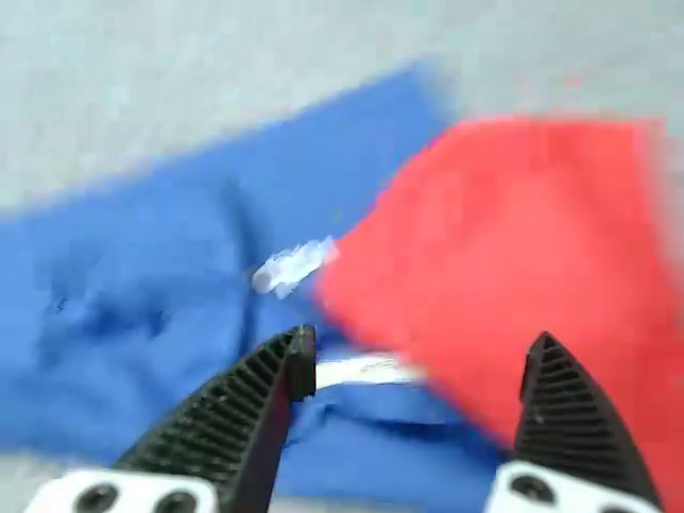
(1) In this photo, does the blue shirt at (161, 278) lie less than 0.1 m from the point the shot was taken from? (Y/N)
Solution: N
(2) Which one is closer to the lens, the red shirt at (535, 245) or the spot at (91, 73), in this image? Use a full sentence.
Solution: Comparing the red shirt at (535, 245) with the spot at (91, 73), the nearer to the camera is the red shirt at (535, 245).
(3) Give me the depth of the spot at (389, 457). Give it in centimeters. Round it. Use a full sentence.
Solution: In this image, the depth of the spot at (389, 457) is roughly 21 cm.
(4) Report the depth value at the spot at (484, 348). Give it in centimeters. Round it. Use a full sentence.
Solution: Looking through the camera, the spot at (484, 348) is about 20 cm away.
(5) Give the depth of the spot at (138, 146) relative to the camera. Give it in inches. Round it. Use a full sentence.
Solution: The distance from the camera to the spot at (138, 146) is 10 in.
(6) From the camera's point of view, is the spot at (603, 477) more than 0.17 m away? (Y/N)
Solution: N
